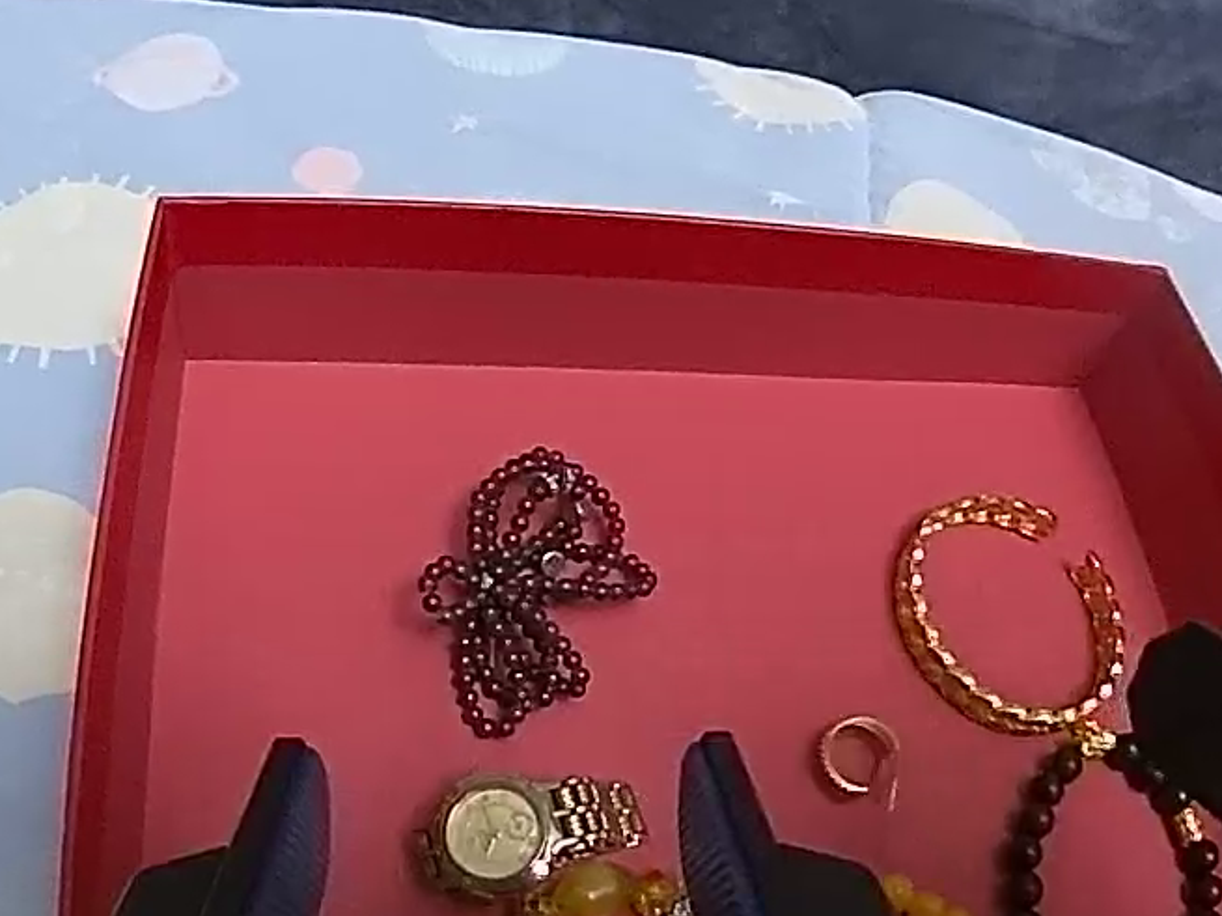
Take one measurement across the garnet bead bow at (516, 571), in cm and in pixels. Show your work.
Actual size ~ 4.6 cm
Edge pixels: (472, 491), (584, 693)
Size in the image = sqrt((584 - 472)**2 + (693 - 491)**2) = 231 px
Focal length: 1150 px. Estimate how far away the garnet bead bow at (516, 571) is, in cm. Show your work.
Depth = focal length * actual size / size in the image = 1150 * 4.6 / 231 = 22.9 cm
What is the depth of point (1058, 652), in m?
0.239
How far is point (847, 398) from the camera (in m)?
0.274
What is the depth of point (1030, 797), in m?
0.217
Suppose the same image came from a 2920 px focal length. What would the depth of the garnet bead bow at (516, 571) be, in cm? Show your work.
Depth = focal length * actual size / size in the image = 2920 * 4.6 / 231 = 58.1 cm
